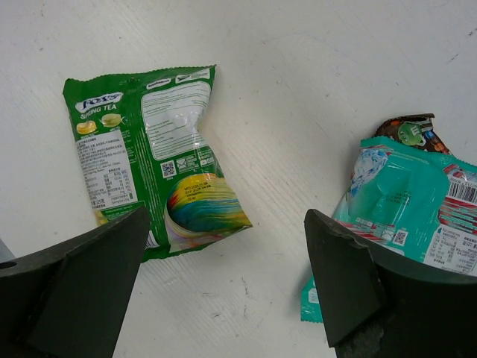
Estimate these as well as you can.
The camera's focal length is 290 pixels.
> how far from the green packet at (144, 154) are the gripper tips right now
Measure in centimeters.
It measures 11.2cm.
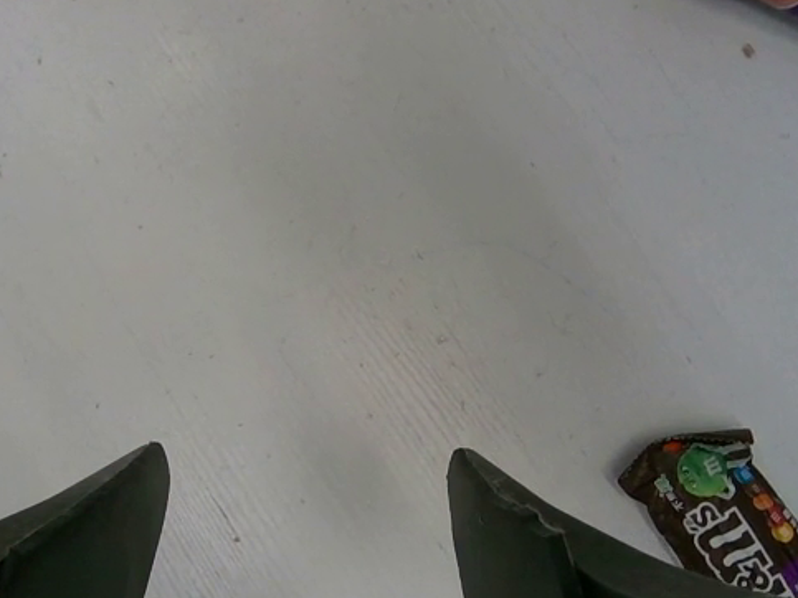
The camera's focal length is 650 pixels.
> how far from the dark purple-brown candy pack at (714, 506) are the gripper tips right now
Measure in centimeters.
It measures 21.4cm.
